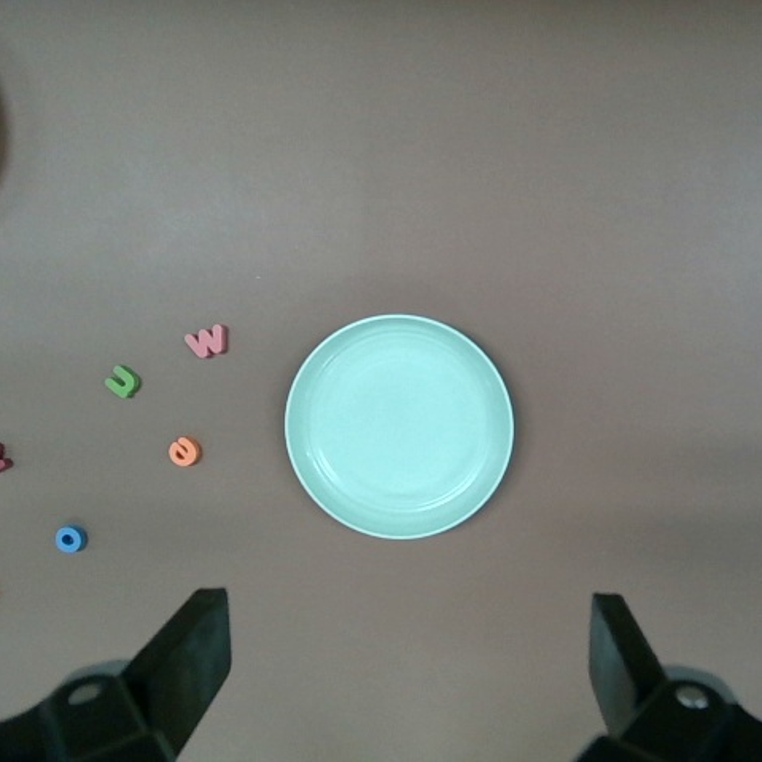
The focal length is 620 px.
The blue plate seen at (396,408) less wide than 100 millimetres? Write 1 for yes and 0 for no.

0

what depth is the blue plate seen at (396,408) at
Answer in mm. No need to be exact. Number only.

552

